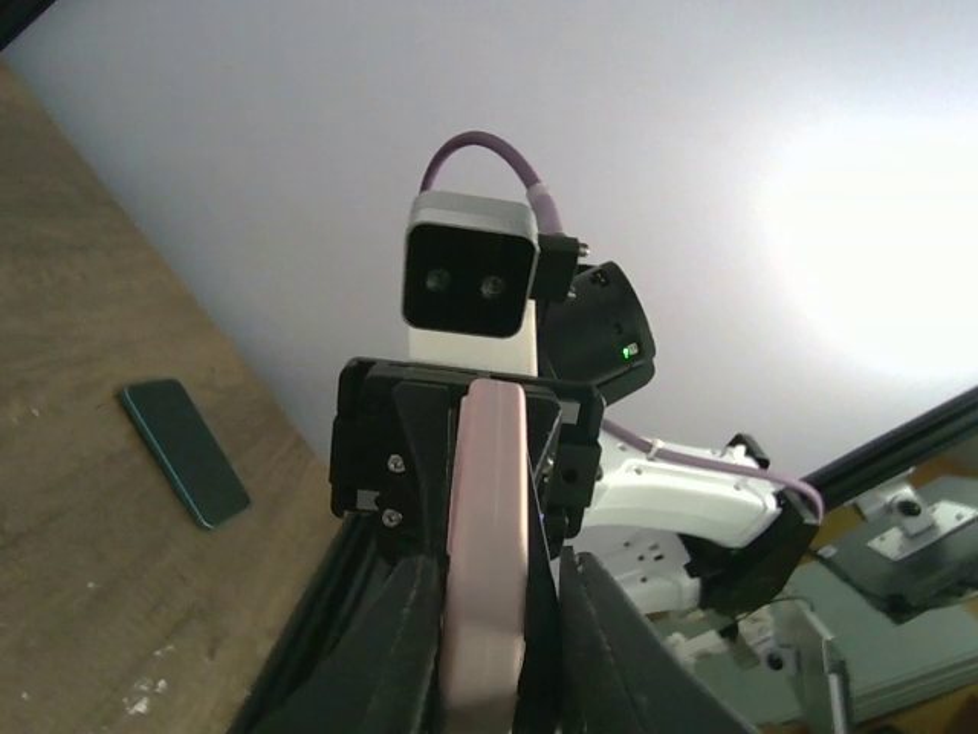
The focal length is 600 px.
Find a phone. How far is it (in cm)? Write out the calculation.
Location: (161, 409)
Endpoints: (144, 382), (228, 519)
Size in pixels = sqrt((228 - 144)^2 + (519 - 382)^2) = 161 px
Actual size: about 14.7 cm
Distance = focal length * actual size / size in pixels = 600 * 14.7 / 161 = 54.8 cm
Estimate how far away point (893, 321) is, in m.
0.74
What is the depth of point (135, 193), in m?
0.73
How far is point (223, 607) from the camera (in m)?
0.49
